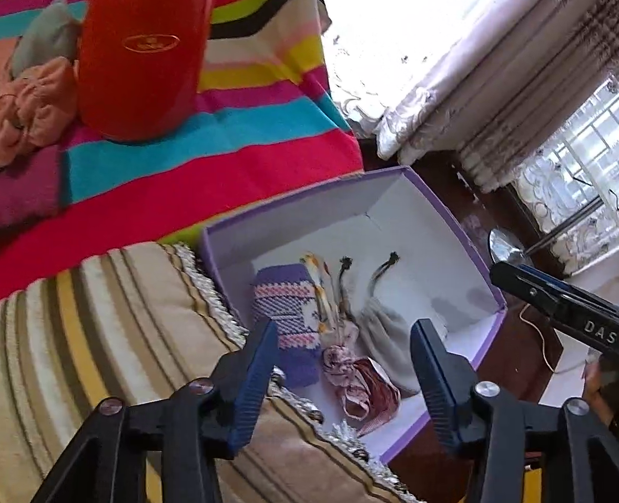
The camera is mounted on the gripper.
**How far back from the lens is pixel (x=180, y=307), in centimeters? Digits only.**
17.6

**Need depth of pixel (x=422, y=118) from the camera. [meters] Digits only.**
1.107

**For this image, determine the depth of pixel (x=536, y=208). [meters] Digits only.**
1.642

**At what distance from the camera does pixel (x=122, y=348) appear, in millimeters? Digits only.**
133

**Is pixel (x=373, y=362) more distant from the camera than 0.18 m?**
yep

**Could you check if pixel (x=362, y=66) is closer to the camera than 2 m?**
yep

